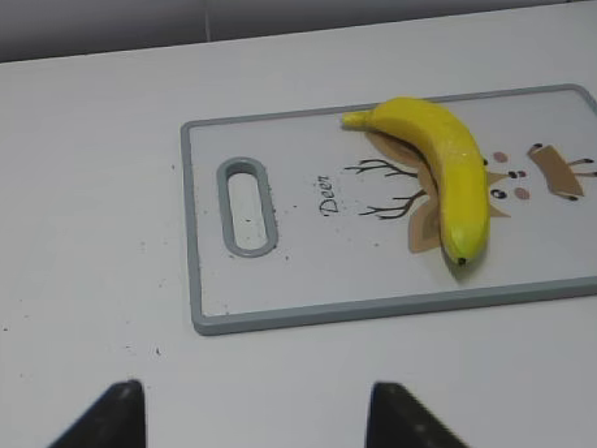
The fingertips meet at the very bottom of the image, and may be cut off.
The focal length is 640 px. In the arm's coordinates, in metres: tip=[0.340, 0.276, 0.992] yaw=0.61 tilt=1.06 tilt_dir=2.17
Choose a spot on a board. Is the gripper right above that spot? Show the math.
Board: pixel (213, 267)
Spot straight below the gripper: below the image
Offset right in the image ≈ -0.019 m
Offset up in the image ≈ 0.231 m
Image right, in the arm's axes = (cos(yaw), sin(yaw)) = (cos(0.61), sin(0.61)) = (0.820, 0.573)
Image up, in the arm's axes = (-sin(yaw), cos(yaw)) = (-0.573, 0.820)
Move = offset right × image right + offset up × image up = -0.019 × (0.820, 0.573) + 0.231 × (-0.573, 0.820) = (-0.148, 0.179) m
Goal = tip + move = (0.340, 0.276) + (-0.148, 0.179) = (0.192, 0.455) m
Length of the move = √((-0.148)² + 0.179²) = 0.232 m
Lined up (within 0.02 m)? 0.232 ≥ 0.02, so no
